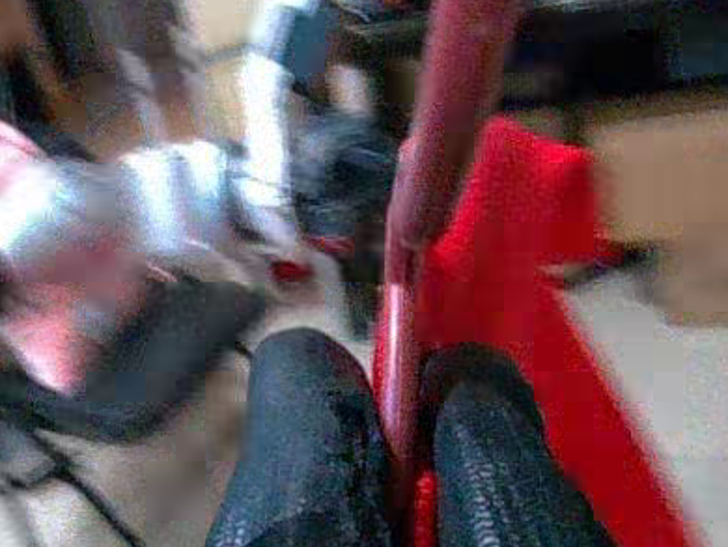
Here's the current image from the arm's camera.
distance camera the surface at (159, 189)
[cm] Just the number.
41.7
Where along the depth axis is the surface at (27, 392), counting from the camera? [cm] Just the number.
107.1
Give me the depth of the surface at (109, 249). [cm] Just the number.
40.5
Estimate the camera's range to the surface at (260, 252). [cm] Just the number.
44.4
How far off is the surface at (288, 185) from whoever took this picture? [cm] Just the number.
39.9
Can you measure the surface at (260, 252) to the surface at (27, 392)? [cm] Just the number.
78.6
How far into the scene is the surface at (12, 224), counting from the camera? [cm] Just the number.
36.8
The surface at (465, 379): more than 13 centimetres from the lens or not?
nope
